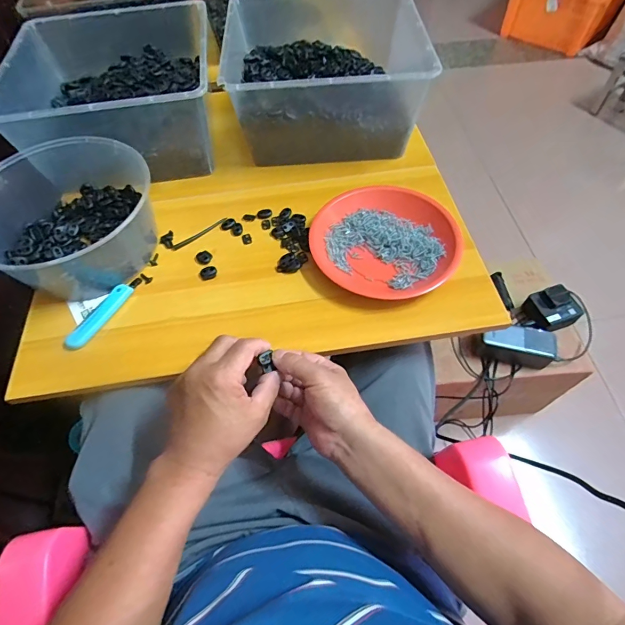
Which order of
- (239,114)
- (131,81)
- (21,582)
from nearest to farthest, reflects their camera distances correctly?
(21,582) < (239,114) < (131,81)

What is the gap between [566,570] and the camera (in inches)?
11.97

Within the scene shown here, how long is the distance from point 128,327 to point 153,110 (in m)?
0.354

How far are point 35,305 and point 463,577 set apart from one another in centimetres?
57.1

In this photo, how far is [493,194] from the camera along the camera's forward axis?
52.91 inches

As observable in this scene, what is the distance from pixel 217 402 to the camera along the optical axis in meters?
0.347

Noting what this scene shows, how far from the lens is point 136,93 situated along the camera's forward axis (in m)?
0.626

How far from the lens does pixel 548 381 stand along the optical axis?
0.799 metres

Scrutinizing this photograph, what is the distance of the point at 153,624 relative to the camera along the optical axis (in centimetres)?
29.2

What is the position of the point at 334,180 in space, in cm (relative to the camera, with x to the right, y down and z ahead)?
(3.7, -22.3, 67.4)

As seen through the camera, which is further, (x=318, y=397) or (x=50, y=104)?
(x=50, y=104)

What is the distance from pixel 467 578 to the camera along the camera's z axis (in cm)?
32.2

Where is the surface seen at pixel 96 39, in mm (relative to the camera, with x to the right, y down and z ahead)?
(-390, -492, 719)

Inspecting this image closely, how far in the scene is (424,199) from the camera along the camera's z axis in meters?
0.564

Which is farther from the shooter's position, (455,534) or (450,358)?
(450,358)

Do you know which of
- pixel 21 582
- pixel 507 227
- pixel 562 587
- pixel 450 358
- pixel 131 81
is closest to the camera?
pixel 562 587

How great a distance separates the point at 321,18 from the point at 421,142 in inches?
19.31

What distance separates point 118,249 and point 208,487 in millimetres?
328

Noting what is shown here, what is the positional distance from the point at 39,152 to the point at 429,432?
65.8cm

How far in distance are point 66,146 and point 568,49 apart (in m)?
2.368

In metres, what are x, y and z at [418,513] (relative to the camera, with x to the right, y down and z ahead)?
(0.091, 0.171, 0.340)

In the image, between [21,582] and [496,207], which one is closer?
[21,582]

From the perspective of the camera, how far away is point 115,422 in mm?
460
